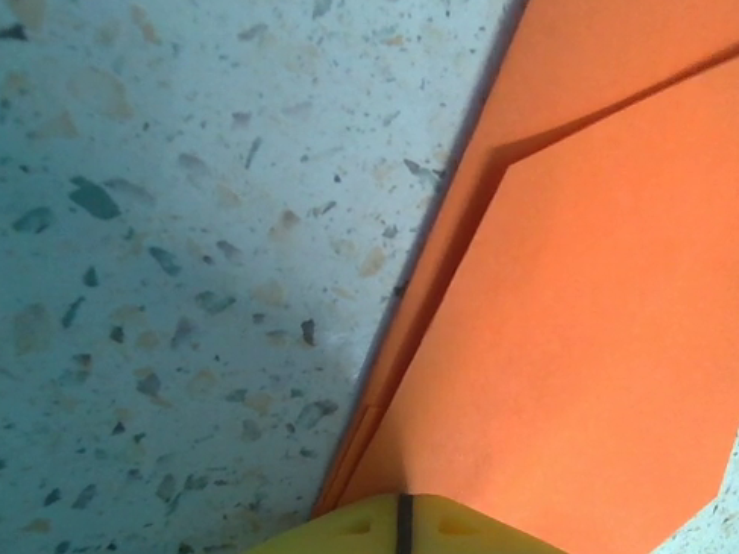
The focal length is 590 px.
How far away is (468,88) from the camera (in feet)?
0.263

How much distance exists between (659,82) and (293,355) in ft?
0.240

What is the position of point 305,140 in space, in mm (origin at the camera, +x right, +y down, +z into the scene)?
(-7, -16, 71)

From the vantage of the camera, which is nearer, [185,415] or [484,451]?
[185,415]

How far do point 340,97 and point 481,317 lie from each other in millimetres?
38

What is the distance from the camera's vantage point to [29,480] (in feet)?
0.214

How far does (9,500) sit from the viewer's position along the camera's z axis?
6.5cm

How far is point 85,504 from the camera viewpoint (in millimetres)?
69

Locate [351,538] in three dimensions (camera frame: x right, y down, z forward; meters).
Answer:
(-0.002, 0.033, 0.074)

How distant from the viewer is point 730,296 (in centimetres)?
12.1

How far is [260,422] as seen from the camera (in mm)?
77

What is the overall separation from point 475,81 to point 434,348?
3.7 centimetres

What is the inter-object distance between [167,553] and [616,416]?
0.083 metres

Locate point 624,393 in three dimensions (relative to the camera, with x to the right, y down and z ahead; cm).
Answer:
(4.9, 2.3, 11.1)

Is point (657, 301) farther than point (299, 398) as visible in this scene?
Yes

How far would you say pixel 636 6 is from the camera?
0.292 feet

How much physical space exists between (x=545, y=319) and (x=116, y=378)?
0.209 feet

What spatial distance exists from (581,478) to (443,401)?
0.043 m

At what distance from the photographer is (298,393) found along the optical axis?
7.9 centimetres

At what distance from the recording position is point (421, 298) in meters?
0.084
